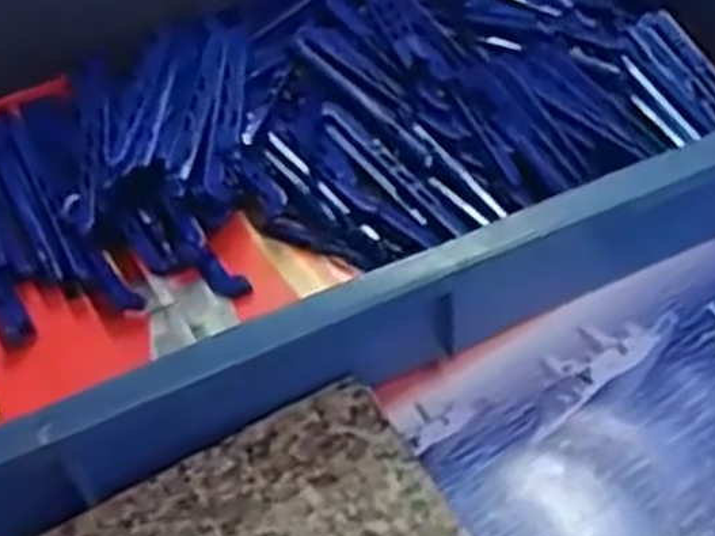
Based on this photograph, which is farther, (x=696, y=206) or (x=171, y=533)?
(x=696, y=206)

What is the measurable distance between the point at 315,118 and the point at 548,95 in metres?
0.115

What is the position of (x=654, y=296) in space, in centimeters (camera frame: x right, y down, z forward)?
(12.9, 1.2, 44.4)

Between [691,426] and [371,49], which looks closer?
[691,426]

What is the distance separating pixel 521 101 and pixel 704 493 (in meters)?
0.199

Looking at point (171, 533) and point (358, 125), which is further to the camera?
point (358, 125)

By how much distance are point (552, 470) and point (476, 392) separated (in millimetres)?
45

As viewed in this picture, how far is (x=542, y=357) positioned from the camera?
1.401 ft

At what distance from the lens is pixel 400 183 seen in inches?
18.69

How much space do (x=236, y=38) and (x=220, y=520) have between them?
0.278 meters

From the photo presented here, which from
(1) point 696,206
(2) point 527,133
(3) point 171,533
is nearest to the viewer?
(3) point 171,533

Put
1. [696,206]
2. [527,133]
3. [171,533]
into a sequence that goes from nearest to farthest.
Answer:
[171,533]
[696,206]
[527,133]

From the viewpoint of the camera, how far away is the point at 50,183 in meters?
0.496

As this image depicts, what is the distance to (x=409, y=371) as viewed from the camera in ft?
1.394

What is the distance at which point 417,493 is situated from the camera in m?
0.367

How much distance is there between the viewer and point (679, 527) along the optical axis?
374mm

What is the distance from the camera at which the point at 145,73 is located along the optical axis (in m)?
0.529

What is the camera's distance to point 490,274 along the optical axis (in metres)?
0.379

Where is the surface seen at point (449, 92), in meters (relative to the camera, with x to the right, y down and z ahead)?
(0.045, -0.084, 0.493)

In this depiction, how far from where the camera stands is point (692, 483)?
38.4cm

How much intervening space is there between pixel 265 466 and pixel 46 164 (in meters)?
0.212

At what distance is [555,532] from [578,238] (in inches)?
4.27

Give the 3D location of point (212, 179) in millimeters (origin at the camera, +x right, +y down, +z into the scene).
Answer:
(-66, -40, 473)
